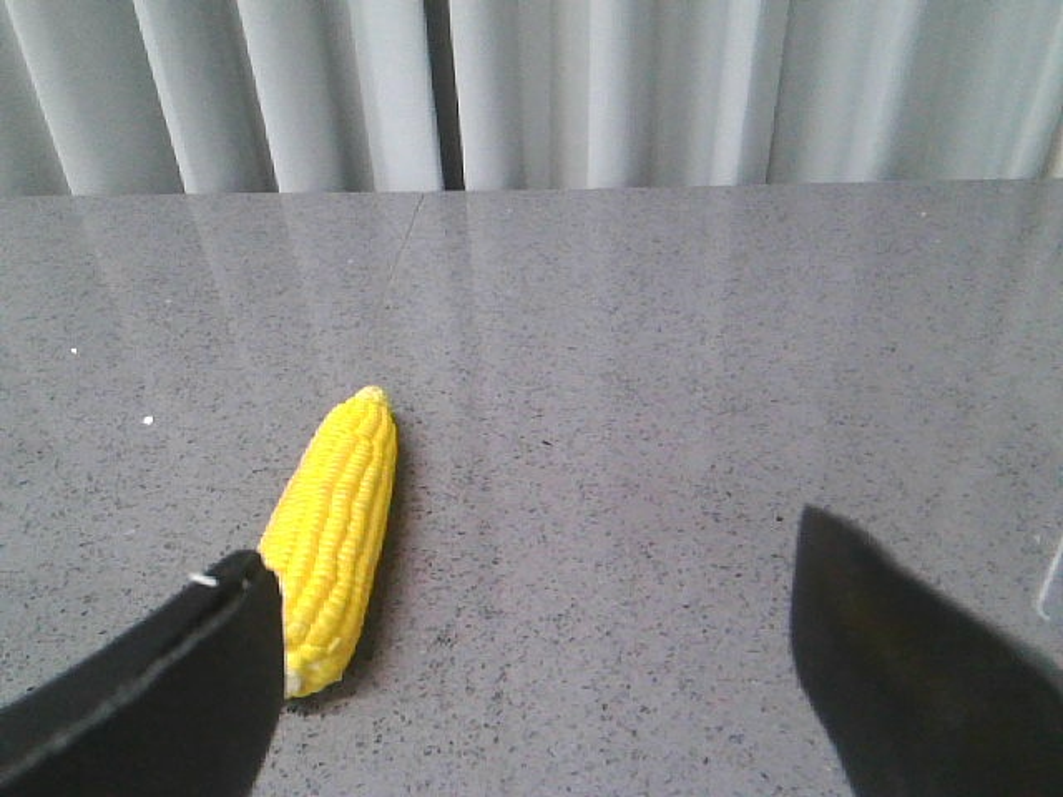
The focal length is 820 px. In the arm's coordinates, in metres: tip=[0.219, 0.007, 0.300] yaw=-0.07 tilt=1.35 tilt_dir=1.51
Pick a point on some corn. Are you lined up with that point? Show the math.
Corn: at (336, 535)
Where the gripper would land if it went straight down: below the picture
Error right in the picture ≈ -0.093 m
Error up in the picture ≈ 0.162 m
Picture right, in the arm's axes = (cos(yaw), sin(yaw)) = (cos(-0.07), sin(-0.07)) = (0.998, -0.070)
Picture up, in the arm's axes = (-sin(yaw), cos(yaw)) = (0.070, 0.998)
Move = error right · picture right + error up · picture up = -0.093 · (0.998, -0.070) + 0.162 · (0.070, 0.998) = (-0.081, 0.168) m
New position = tip + move = (0.219, 0.007) + (-0.081, 0.168) = (0.138, 0.175) m
Distance to move = √((-0.081)² + 0.168²) = 0.187 m
Lined up (within 0.02 m)? 0.187 ≥ 0.02, so no
